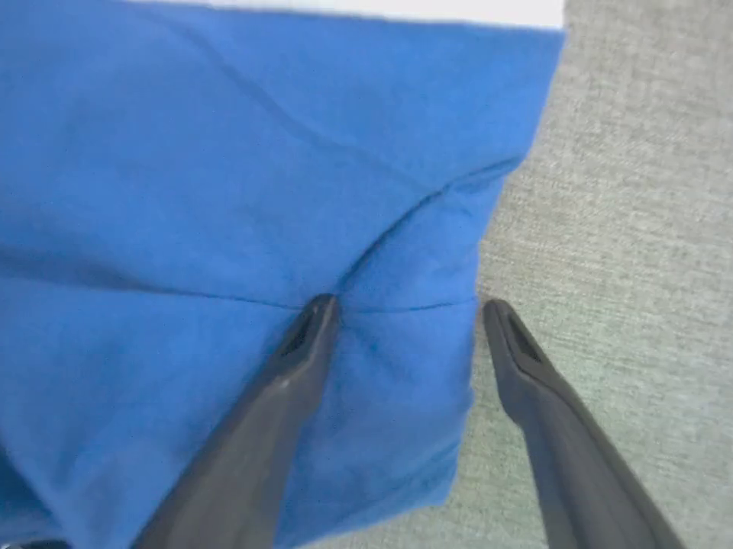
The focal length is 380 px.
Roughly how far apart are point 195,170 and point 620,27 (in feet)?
0.381

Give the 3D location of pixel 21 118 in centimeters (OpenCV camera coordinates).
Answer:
(-9.2, -4.2, 10.3)

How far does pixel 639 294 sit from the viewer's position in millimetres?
91

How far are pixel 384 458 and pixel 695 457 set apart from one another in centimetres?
8.2

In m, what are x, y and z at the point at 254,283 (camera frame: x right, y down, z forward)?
(-0.029, 0.002, 0.103)

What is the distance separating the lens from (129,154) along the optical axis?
0.103m

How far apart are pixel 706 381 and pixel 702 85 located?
76mm

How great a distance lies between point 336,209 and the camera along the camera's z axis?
0.099 m

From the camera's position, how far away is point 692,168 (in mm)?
87

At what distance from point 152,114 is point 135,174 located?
0.017 meters

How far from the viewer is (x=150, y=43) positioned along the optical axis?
10.2 cm

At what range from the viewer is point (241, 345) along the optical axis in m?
0.102

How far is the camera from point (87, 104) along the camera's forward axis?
4.06 inches

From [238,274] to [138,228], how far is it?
28mm

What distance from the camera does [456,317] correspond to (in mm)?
94

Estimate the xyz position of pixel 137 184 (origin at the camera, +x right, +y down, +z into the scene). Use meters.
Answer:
(-0.059, -0.024, 0.102)

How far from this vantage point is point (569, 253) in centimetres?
9.3
